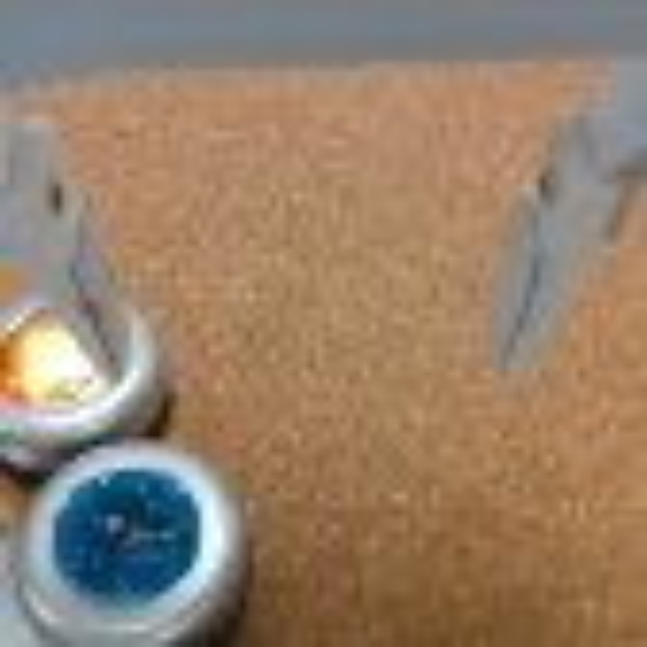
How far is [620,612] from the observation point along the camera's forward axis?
0.889ft

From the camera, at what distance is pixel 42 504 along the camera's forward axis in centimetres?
24.8

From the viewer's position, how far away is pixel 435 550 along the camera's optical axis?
28.2cm

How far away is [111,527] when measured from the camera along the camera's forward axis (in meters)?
0.238

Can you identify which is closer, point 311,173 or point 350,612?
point 350,612

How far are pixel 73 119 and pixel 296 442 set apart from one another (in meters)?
0.226

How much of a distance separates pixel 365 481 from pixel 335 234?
127 millimetres

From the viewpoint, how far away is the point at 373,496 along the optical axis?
0.295m

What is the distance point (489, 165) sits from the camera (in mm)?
408

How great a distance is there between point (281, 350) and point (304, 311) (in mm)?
23

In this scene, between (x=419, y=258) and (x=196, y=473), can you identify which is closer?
(x=196, y=473)

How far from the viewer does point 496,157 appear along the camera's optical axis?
1.351ft

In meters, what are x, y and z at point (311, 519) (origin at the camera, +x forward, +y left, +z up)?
(0.289, 0.007, -0.070)

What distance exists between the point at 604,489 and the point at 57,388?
19.7 cm

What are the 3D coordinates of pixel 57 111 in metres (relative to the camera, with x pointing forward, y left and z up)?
(0.426, 0.143, 0.111)

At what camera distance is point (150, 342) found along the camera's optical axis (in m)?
0.292

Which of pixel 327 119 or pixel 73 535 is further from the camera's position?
pixel 327 119

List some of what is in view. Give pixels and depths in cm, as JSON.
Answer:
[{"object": "red button", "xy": [65, 365], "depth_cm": 27.8}, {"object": "matching blue button", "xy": [127, 535], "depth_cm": 23.7}]
